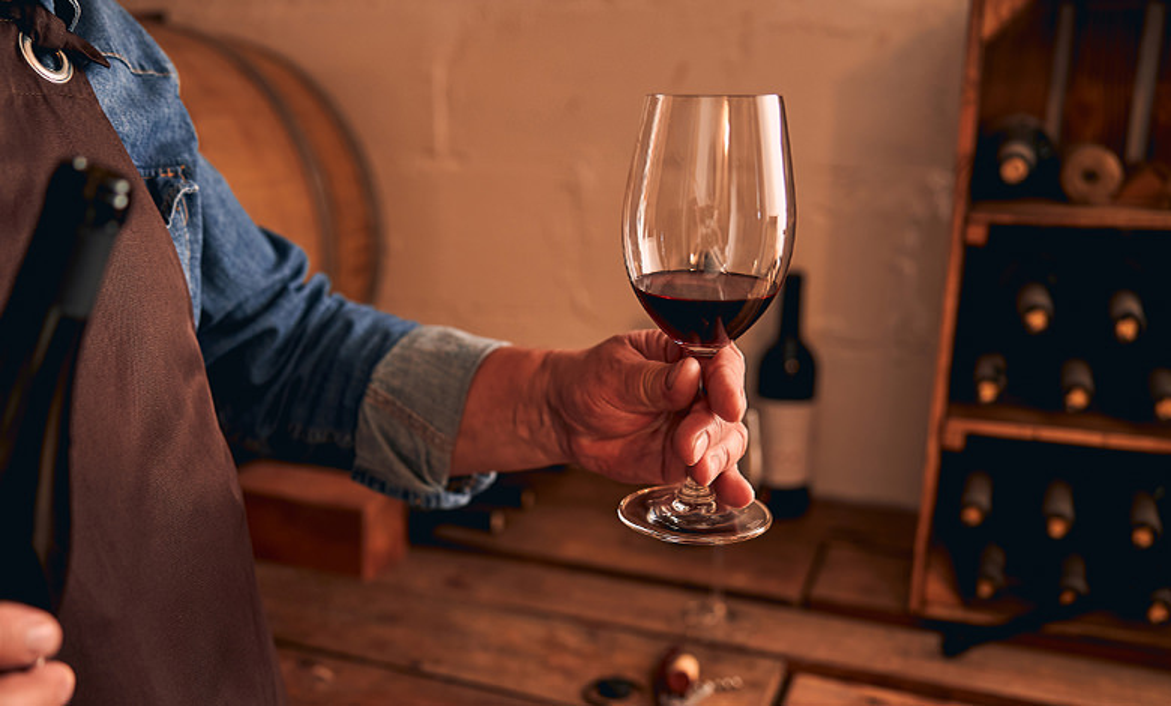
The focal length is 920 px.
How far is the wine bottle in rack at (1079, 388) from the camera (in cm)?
119.1
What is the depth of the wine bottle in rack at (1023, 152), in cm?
124.9
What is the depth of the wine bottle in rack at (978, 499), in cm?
123.9
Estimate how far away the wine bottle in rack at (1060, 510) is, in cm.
120.8
